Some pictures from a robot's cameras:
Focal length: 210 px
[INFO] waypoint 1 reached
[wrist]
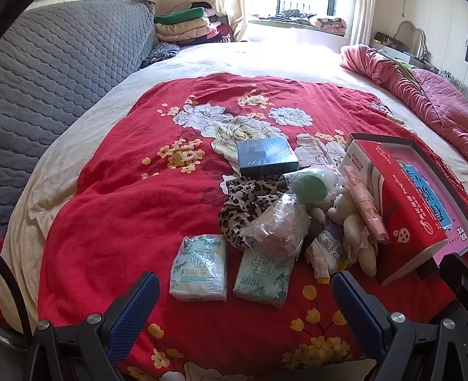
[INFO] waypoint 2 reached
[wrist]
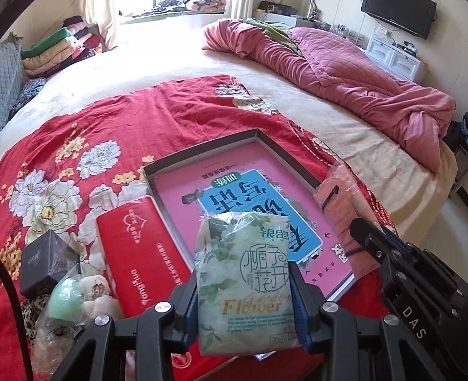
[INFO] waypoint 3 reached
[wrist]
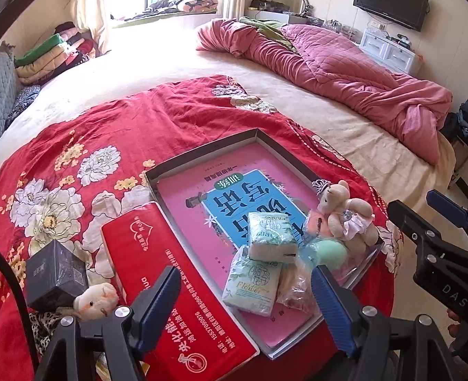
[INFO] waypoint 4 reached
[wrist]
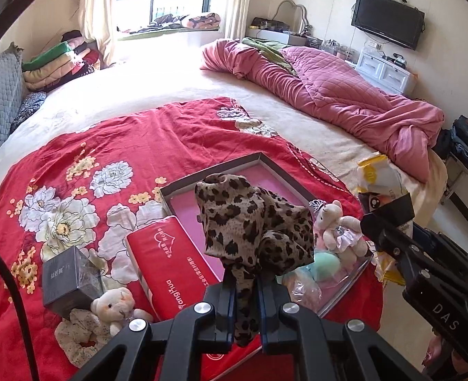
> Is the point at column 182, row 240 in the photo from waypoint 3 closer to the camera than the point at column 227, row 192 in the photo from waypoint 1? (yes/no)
Yes.
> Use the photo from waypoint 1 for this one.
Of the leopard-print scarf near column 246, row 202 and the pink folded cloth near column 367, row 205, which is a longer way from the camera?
The leopard-print scarf.
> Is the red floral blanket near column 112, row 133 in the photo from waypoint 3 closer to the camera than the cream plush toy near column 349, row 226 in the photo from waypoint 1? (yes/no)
No.
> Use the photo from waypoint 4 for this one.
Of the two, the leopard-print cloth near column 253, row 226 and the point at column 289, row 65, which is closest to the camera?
The leopard-print cloth near column 253, row 226.
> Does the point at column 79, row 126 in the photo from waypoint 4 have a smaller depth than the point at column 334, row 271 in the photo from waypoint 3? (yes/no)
No.
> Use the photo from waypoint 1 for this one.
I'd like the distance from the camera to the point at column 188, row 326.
18.2 centimeters.
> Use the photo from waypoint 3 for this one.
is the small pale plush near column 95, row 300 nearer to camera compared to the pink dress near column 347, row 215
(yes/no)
Yes.
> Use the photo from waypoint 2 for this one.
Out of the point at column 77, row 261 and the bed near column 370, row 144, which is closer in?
The point at column 77, row 261.
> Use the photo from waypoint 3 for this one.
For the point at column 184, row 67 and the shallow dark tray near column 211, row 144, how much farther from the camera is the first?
38.8 centimeters.
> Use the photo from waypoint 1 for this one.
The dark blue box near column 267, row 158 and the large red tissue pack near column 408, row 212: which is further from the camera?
The dark blue box.
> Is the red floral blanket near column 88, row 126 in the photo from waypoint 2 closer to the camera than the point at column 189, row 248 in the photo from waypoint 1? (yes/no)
No.
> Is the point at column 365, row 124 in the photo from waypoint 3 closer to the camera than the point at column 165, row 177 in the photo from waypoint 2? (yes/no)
No.
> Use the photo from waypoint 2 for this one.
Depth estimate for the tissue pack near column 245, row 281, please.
8.9 centimeters.
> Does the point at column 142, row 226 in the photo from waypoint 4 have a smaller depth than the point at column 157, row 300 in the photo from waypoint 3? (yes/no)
No.
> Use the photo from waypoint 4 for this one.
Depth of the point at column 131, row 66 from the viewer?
120.5 centimeters.
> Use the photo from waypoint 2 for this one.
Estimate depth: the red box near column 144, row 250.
17.0 centimeters.
